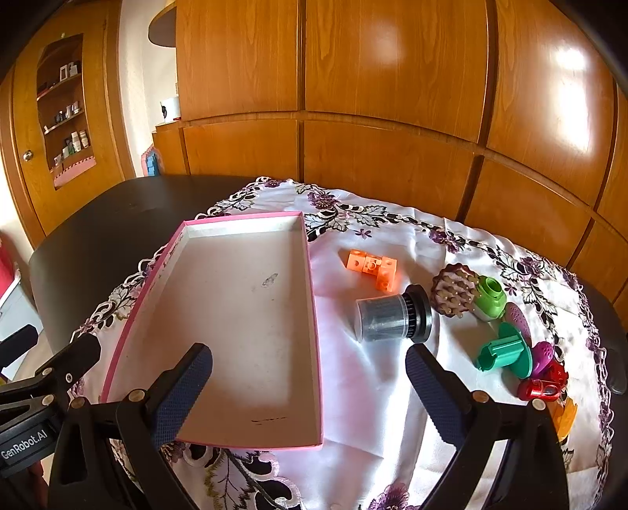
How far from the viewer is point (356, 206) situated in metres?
0.421

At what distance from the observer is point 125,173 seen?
1.343m

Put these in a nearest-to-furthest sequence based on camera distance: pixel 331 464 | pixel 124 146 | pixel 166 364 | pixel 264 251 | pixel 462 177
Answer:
pixel 331 464 → pixel 166 364 → pixel 264 251 → pixel 462 177 → pixel 124 146

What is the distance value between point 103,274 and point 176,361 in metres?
0.252

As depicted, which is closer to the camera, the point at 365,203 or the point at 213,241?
the point at 213,241

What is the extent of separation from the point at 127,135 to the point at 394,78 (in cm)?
190.4

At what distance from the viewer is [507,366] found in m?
0.191

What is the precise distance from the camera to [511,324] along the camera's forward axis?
20.3 centimetres

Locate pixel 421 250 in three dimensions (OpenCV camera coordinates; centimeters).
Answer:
(16.8, -3.5, 33.1)

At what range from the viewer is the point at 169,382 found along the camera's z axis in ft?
0.236

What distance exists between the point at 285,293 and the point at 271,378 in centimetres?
9.8

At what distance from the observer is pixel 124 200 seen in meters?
0.526

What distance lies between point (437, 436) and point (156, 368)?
0.262 metres

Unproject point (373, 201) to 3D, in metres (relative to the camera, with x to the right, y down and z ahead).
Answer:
(0.125, -0.142, 0.444)

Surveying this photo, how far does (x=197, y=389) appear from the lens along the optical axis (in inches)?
3.43

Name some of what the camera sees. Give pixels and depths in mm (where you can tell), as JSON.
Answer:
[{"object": "pink-rimmed cardboard box", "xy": [309, 314]}, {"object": "white floral embroidered tablecloth", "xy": [392, 392], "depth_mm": 181}, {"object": "studded brown disc", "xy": [453, 290], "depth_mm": 233}]

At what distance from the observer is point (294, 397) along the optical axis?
176mm

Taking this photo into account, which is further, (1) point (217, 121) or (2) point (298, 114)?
(1) point (217, 121)
